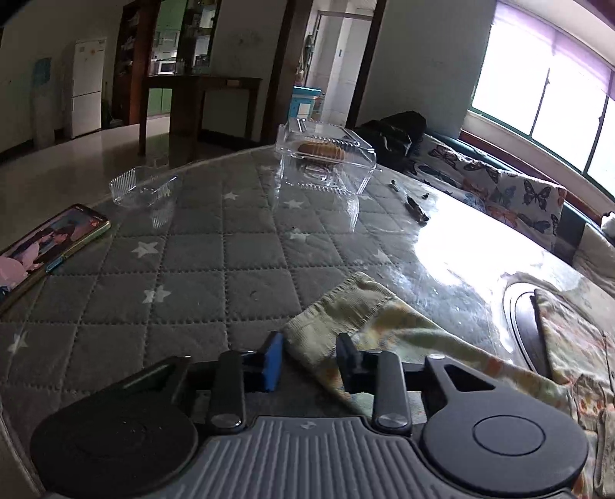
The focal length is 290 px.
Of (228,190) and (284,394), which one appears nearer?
(284,394)

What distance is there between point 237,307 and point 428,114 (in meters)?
2.091

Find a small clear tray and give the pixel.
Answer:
(142, 188)

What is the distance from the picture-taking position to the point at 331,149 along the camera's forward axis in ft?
1.201

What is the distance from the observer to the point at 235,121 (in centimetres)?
243.2

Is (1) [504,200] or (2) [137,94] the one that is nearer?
(1) [504,200]

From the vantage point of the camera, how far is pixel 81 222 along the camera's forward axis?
235 mm

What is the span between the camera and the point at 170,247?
0.247 m

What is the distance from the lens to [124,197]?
11.39 inches

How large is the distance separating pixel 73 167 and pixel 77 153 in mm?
571

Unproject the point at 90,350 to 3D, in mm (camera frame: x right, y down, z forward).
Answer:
(-148, 54, 145)

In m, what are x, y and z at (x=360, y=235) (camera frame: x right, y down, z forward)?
(0.060, -0.040, 0.331)

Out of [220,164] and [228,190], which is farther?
[220,164]

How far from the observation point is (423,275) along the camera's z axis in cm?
29.3

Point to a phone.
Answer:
(50,246)

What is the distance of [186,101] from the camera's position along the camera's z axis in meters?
2.381

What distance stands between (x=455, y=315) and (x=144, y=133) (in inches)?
117.91

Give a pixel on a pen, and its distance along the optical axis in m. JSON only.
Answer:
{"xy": [417, 209], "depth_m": 0.428}

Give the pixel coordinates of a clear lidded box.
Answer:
[327,161]

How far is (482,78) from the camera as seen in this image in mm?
1836

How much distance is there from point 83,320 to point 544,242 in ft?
7.046
